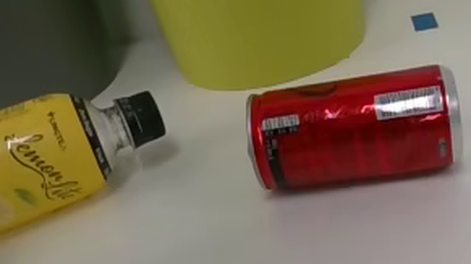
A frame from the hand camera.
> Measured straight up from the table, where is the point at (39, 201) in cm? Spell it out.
Two centimetres
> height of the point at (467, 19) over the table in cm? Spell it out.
Zero centimetres
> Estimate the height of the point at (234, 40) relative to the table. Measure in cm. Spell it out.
Four centimetres
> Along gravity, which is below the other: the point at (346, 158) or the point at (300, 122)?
The point at (346, 158)
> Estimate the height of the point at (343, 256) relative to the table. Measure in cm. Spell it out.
Zero centimetres
